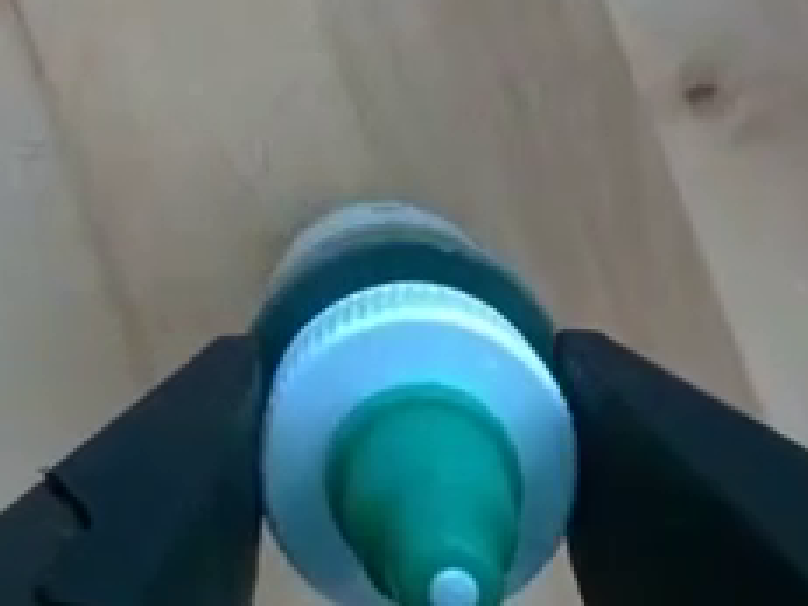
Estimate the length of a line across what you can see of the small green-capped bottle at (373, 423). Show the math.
True size ≈ 2.5 cm
Edge pixels: (268, 428), (568, 415)
Apparent size = √((568 - 268)² + (428 - 415)²) = 300 px
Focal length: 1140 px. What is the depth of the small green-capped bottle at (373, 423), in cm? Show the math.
Distance from the camera = focal length × true size / apparent size = 1140 × 2.5 / 300 = 9.5 cm
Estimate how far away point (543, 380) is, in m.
0.095
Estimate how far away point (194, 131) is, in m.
0.189
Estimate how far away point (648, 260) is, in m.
0.188
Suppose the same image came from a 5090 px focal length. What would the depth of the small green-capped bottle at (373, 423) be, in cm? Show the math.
Distance from the camera = focal length × true size / apparent size = 5090 × 2.5 / 300 = 42.4 cm
